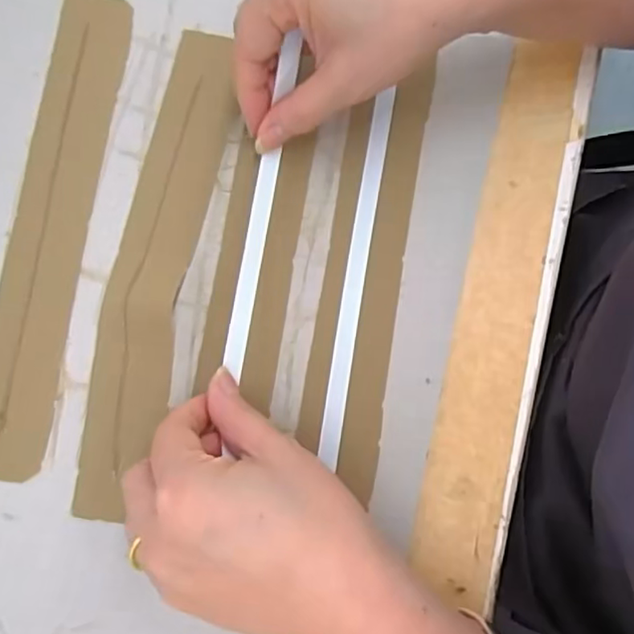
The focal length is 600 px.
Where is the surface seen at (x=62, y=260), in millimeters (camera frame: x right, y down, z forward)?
(-131, -29, 308)

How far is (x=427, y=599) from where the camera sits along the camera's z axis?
0.218m

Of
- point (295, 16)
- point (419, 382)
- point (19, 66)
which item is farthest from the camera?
point (19, 66)

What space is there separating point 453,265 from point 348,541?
153mm

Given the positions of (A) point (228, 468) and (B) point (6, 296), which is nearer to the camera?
(A) point (228, 468)

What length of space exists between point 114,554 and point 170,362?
0.093 m

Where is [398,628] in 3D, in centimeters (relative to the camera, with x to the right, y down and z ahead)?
(2.8, 10.9, 20.9)

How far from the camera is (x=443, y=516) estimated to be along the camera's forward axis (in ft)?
0.933

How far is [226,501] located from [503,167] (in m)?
0.223

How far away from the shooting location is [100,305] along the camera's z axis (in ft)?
0.990

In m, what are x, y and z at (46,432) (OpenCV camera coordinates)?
(-0.131, 0.056, 0.287)

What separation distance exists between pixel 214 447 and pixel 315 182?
0.478ft

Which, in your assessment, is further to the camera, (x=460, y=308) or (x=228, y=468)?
(x=460, y=308)

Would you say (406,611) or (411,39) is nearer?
(406,611)

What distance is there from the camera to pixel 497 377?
0.977 ft

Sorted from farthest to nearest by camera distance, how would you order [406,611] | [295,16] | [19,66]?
[19,66]
[295,16]
[406,611]

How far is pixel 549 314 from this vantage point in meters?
0.303

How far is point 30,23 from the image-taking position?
0.334m

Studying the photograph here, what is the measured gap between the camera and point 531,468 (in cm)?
30.0

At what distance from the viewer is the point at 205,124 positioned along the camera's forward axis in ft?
1.069

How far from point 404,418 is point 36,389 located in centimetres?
17.9

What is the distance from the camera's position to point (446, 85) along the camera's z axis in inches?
12.90

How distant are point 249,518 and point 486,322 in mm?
158
